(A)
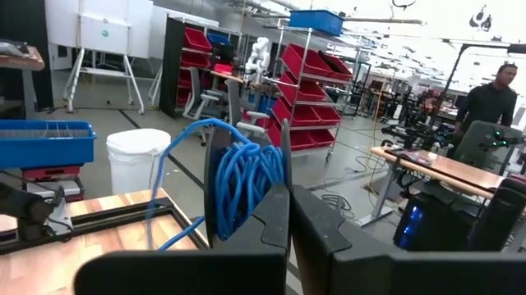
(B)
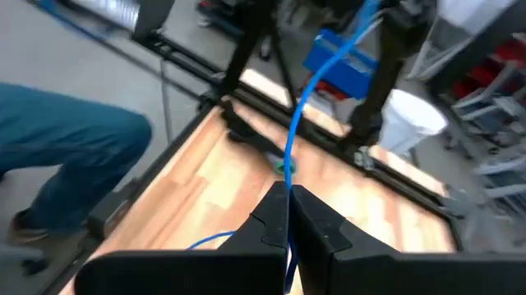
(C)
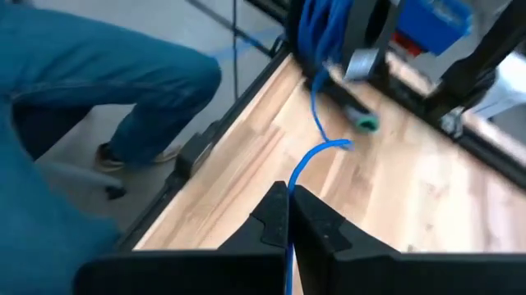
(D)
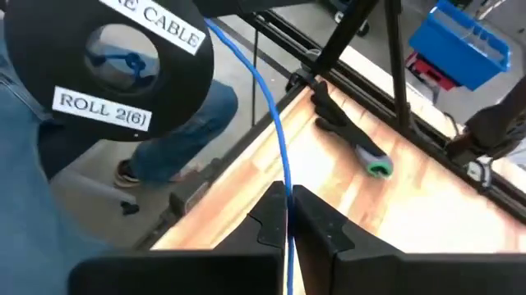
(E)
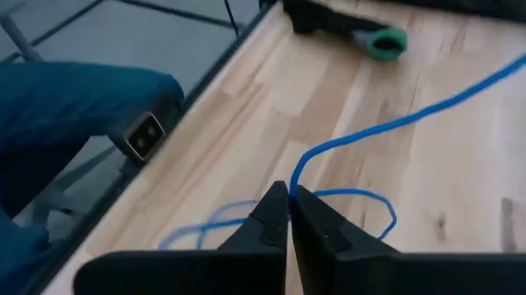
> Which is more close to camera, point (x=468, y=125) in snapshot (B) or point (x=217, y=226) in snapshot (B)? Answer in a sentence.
That would be point (x=217, y=226) in snapshot (B).
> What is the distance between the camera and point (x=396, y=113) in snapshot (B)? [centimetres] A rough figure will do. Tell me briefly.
167 centimetres, roughly.
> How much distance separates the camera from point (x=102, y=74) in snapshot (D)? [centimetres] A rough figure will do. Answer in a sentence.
That's 10 centimetres.
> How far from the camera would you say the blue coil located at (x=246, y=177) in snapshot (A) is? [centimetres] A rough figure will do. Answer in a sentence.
That's 11 centimetres.
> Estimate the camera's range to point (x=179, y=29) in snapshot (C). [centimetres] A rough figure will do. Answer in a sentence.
The depth is 155 centimetres.
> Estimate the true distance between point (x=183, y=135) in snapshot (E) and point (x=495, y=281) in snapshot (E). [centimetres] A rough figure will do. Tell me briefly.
Approximately 32 centimetres.
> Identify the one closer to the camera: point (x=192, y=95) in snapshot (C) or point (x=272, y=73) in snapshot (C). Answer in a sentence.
Point (x=272, y=73) in snapshot (C) is closer.
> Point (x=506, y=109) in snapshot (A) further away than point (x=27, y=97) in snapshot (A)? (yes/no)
yes
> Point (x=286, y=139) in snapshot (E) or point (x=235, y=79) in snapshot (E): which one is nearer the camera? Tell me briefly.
Point (x=286, y=139) in snapshot (E), by the look of it.
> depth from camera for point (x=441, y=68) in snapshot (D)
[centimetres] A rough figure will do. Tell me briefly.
173 centimetres.
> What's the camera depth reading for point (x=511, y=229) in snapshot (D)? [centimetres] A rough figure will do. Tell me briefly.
About 56 centimetres.
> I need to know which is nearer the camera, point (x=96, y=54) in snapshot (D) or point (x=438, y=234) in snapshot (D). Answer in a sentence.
I'd say point (x=96, y=54) in snapshot (D).
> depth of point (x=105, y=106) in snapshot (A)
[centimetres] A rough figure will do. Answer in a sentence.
Point (x=105, y=106) in snapshot (A) sits about 454 centimetres away.
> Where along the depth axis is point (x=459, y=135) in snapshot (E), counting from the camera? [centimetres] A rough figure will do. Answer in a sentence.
Point (x=459, y=135) in snapshot (E) sits about 31 centimetres away.
